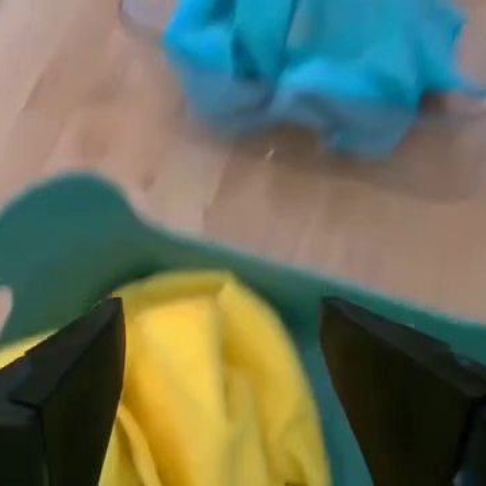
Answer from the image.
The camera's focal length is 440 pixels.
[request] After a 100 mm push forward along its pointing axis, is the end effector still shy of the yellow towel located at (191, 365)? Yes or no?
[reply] no
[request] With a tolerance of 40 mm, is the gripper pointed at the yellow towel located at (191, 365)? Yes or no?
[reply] no
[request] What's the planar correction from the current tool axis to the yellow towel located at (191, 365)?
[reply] 6 mm left, 59 mm down
